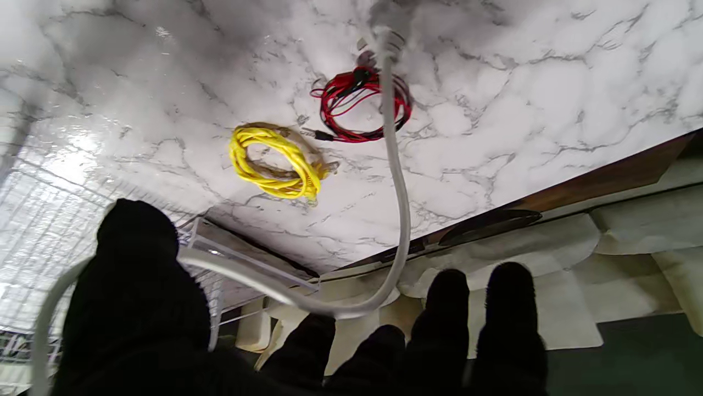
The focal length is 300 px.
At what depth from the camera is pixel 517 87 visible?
0.866ft

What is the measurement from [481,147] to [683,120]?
21.0cm

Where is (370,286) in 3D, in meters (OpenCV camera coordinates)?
(0.073, 0.215, 0.849)

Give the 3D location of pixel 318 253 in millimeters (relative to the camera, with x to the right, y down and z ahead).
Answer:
(-44, 70, 495)

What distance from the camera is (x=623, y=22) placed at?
22.2 centimetres

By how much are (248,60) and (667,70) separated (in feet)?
1.18

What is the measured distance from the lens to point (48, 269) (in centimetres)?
47.4

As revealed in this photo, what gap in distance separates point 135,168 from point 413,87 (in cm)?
29.1

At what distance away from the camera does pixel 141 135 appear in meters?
0.28

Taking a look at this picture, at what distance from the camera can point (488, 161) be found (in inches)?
13.45

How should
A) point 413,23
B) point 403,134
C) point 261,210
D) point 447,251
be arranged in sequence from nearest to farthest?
point 413,23
point 403,134
point 261,210
point 447,251

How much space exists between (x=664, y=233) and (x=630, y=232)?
48mm

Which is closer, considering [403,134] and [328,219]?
[403,134]

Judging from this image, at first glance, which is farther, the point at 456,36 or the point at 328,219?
the point at 328,219

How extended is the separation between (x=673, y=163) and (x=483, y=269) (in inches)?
17.08

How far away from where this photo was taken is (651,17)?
0.22 meters

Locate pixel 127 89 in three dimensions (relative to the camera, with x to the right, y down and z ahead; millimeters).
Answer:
(-176, -98, 241)

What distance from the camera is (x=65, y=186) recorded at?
1.064 ft

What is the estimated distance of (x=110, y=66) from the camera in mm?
224

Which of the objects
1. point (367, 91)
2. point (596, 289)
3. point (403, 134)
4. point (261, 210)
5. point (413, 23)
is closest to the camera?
point (413, 23)

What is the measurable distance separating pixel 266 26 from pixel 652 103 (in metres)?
0.36

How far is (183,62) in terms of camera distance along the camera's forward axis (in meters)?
0.23

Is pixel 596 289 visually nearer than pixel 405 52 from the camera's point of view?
No
